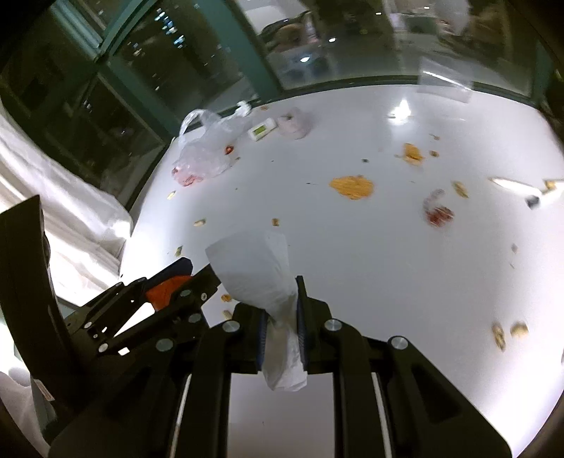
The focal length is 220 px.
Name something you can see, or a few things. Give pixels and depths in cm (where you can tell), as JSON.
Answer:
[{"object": "clear cup", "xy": [445, 83]}, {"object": "crumpled white tissue", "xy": [261, 271], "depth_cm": 9.6}, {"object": "small red-and-clear wrapper", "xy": [436, 211]}, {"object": "orange peel", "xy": [351, 186], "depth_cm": 30.6}]

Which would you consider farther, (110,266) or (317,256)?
(110,266)

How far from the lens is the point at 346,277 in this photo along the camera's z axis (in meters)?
0.249

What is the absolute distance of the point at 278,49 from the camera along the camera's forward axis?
40.7cm

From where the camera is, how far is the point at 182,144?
0.478 meters

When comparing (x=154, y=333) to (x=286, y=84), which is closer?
(x=154, y=333)

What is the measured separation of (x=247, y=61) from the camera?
0.440m

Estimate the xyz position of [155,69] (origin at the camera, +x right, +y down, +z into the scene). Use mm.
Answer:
(-433, -572, 491)

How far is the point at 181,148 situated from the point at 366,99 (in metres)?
0.464

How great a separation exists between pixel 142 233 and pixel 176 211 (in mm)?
147

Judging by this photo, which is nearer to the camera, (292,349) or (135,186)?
(292,349)

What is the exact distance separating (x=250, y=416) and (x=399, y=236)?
30.1 cm

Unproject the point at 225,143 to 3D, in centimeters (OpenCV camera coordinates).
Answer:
(-12.9, -21.5, 47.2)

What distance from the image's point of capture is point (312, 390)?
0.645ft

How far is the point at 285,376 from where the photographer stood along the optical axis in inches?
4.03

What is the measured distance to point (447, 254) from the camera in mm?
201

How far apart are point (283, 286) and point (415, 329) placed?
0.617ft

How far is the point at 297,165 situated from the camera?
378mm
